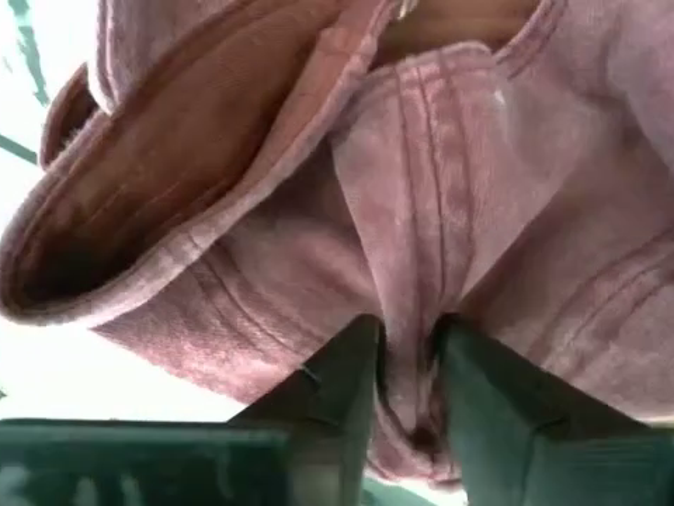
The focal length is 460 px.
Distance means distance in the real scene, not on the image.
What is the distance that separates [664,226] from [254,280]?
0.344ft

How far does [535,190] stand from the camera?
4.09 inches

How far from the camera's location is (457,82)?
0.10 metres

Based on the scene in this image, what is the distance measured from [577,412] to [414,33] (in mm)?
89

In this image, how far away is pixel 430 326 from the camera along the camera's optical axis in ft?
0.33

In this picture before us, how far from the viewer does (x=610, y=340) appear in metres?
0.10

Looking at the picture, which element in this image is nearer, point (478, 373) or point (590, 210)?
point (478, 373)

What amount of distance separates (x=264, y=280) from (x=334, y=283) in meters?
0.02

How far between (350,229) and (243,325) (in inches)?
1.56

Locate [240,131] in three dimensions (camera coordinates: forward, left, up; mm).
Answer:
(113, 23, 30)

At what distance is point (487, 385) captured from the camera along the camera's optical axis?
0.231ft

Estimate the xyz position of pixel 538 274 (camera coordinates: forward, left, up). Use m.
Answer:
(0.106, -0.048, -0.005)

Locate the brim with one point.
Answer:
(122, 211)

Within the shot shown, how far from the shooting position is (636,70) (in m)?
0.10

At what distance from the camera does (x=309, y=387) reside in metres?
0.07

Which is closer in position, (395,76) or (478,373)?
(478,373)

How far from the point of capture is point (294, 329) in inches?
4.81

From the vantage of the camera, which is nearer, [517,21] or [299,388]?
[299,388]
